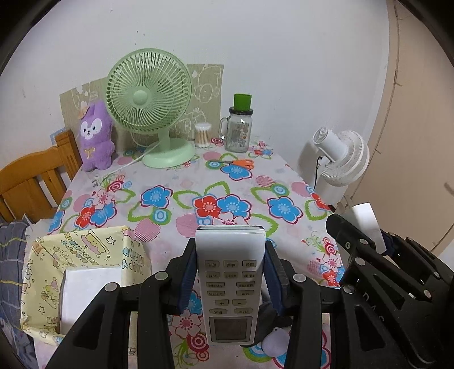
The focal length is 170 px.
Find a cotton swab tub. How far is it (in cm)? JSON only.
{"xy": [203, 134], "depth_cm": 53.6}
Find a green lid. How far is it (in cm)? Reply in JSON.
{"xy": [242, 102], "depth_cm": 44.8}
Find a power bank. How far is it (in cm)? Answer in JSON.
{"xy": [366, 224], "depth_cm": 10.5}
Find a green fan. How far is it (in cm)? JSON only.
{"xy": [150, 108], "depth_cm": 31.4}
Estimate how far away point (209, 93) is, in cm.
52.1
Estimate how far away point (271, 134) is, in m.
0.71
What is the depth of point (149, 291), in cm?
6.2
